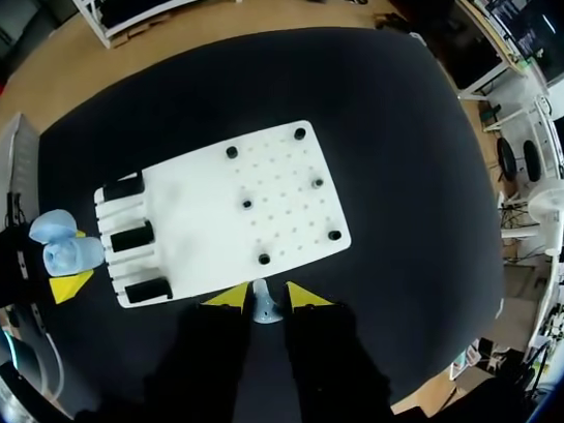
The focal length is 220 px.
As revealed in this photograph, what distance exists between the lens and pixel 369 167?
10.12 inches

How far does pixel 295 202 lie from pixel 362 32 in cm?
35.3

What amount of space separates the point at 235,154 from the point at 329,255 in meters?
0.154

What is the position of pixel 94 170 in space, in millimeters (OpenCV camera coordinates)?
(-261, -56, 219)

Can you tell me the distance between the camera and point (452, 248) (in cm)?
26.3

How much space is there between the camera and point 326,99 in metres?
0.260

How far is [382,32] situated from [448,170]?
0.298m

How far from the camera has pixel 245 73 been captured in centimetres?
25.2

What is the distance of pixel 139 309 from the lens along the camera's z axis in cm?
20.9

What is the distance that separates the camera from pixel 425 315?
0.250 meters

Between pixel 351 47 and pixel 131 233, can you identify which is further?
pixel 351 47

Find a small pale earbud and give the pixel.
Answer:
[259,302]

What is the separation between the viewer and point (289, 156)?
9.54 inches

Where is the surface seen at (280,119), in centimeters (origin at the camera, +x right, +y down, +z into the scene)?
(-0.1, -11.2, 25.1)

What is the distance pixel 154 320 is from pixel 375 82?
0.451 metres

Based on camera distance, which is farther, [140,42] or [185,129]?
[140,42]

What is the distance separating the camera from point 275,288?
232 millimetres

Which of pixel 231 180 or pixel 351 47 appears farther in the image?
pixel 351 47
